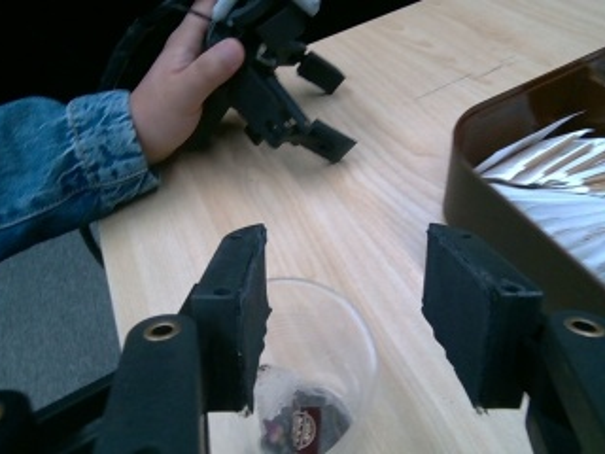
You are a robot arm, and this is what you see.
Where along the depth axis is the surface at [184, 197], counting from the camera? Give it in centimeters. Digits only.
33.1
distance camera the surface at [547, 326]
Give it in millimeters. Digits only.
67
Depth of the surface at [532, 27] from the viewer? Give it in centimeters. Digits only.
40.5
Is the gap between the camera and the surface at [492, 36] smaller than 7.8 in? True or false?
False
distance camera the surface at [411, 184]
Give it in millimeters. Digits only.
301
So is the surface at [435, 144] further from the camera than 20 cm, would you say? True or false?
True
